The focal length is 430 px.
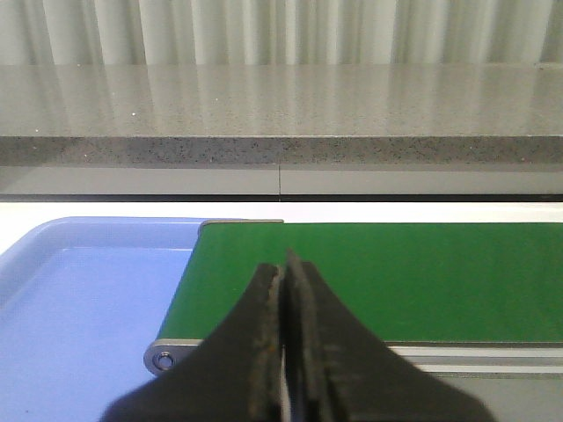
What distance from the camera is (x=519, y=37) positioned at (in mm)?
1005

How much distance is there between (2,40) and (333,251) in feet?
3.630

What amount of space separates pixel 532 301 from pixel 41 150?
57.8cm

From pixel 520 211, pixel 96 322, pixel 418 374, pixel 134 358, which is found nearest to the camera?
pixel 418 374

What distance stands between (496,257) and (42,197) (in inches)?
22.63

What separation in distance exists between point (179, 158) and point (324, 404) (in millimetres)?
534

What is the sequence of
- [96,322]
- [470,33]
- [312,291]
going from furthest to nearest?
[470,33], [96,322], [312,291]

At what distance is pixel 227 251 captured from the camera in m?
0.363

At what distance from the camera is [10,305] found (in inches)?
15.72

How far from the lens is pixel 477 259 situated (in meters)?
0.342

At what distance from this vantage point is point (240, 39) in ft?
3.412

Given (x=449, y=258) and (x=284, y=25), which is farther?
(x=284, y=25)

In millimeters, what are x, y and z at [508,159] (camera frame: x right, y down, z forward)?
(291, -41, 560)

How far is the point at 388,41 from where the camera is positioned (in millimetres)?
1010

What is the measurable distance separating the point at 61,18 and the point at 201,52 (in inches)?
13.50

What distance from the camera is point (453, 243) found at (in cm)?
36.4

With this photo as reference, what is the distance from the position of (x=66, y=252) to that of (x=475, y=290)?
1.354 feet

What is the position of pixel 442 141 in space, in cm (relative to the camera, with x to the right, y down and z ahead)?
(20.2, -6.4, 54.8)

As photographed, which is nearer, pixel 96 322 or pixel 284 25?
pixel 96 322

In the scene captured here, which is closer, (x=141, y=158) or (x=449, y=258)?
(x=449, y=258)

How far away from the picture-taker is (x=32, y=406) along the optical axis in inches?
11.94

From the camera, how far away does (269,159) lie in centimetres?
57.1

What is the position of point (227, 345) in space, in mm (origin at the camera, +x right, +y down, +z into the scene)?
(-9, 27, 75)
